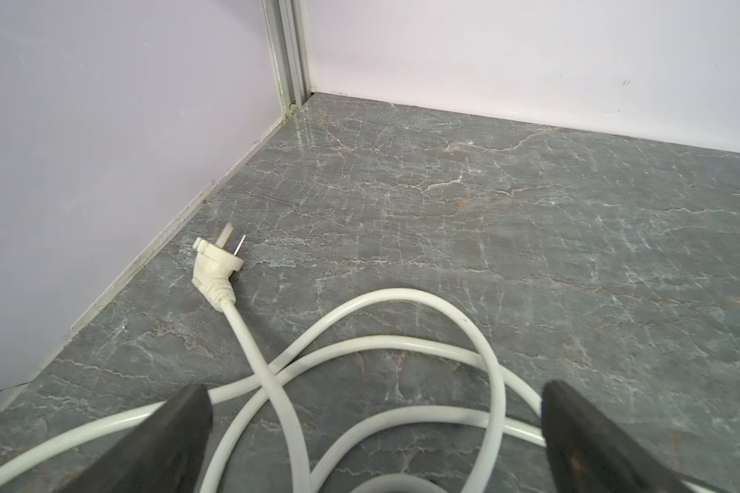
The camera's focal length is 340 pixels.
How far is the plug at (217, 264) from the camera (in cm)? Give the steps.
True size ≈ 4.8 cm
Opposite edges: (216, 309), (218, 236)
Size in pixels = √((218 − 216)² + (309 − 236)²) = 73 px
Depth = focal length × true size ÷ size in pixels = 340 × 4.8 ÷ 73 = 22.4 cm
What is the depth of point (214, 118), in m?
0.371
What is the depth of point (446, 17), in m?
0.381
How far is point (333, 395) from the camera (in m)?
0.191
